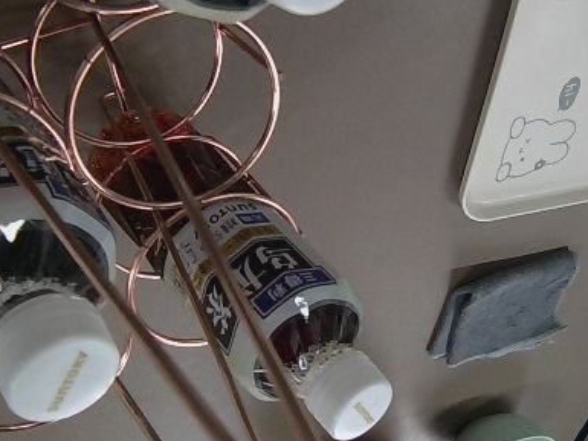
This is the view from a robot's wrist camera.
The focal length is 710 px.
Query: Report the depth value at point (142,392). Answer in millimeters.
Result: Close to 572 mm.
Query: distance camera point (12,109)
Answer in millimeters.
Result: That's 292 mm.
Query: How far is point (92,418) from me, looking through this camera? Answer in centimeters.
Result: The camera is 57.2 cm from point (92,418).
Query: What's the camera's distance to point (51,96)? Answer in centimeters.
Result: Close to 38.8 cm.
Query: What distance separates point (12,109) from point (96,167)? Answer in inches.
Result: Close to 3.4 in.
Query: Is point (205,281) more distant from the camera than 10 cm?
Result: yes
